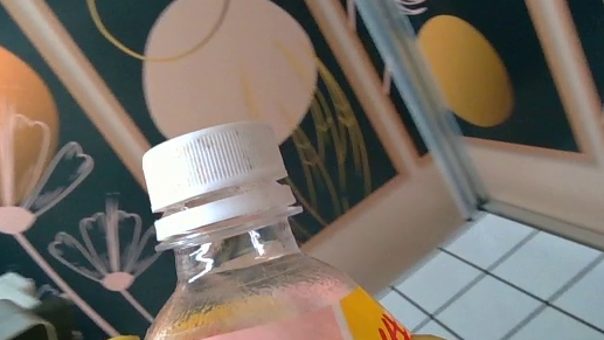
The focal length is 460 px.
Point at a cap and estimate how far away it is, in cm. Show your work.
Pixel: (192, 165)
Opposite edges: (148, 193), (280, 158)
Apparent span = √((280 − 148)² + (193 − 158)²) = 137 px
Physical span ≈ 2.9 cm
Distance = focal length × physical span ÷ apparent span = 460 × 2.9 ÷ 137 = 9.7 cm
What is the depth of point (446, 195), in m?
0.809
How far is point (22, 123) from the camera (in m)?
0.608
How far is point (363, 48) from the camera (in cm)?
71.4
